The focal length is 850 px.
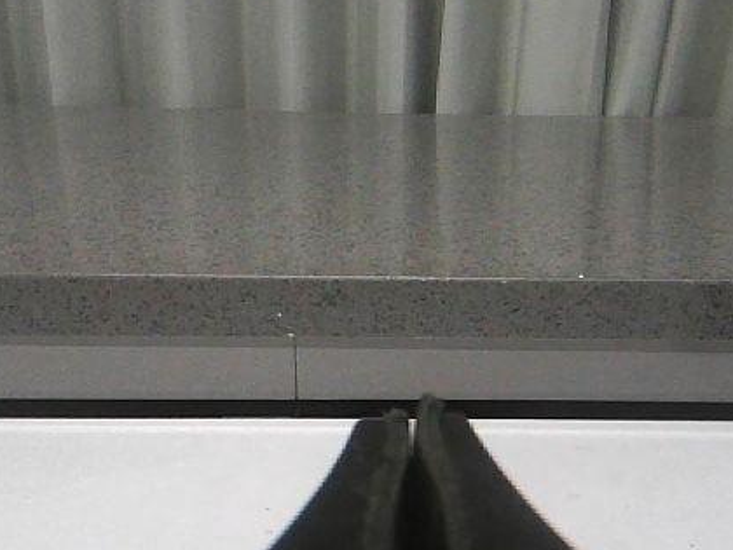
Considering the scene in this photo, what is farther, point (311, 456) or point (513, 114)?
point (513, 114)

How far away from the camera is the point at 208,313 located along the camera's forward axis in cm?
52.0

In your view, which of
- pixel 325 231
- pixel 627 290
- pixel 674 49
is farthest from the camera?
pixel 674 49

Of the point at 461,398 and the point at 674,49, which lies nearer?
the point at 461,398

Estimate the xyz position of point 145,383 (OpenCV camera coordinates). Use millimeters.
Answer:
(-140, 69, 555)

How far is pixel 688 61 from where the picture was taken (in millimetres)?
1074

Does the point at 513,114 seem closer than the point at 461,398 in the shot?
No

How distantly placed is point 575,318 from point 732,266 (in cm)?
10.6

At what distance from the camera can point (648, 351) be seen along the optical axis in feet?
1.73

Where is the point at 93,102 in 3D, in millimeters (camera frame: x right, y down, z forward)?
(-353, -224, 1136)

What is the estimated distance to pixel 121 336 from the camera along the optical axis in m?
0.54

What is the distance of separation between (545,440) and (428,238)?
0.16 meters

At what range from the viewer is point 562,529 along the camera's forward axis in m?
0.43

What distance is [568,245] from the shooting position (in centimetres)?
56.5

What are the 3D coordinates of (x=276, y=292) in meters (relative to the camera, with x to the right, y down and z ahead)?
(-0.053, 0.010, 0.513)

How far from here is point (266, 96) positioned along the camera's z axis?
113.5 centimetres

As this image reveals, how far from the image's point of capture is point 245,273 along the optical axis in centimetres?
51.8

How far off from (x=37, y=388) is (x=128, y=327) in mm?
84

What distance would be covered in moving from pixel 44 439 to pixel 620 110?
82.2 cm

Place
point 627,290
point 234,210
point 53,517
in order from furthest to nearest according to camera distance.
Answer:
point 234,210 → point 627,290 → point 53,517

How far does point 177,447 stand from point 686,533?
0.947 feet

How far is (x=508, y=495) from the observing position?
94mm

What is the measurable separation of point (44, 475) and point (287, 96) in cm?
71.5
